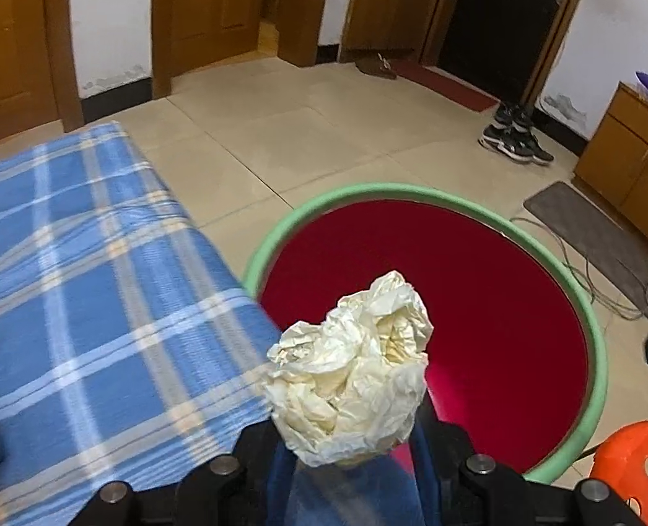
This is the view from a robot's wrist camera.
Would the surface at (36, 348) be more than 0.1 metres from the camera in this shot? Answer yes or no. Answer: yes
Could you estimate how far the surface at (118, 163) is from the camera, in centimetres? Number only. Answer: 26.3
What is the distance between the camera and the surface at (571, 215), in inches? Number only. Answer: 52.3
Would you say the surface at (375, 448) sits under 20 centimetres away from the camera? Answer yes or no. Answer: yes
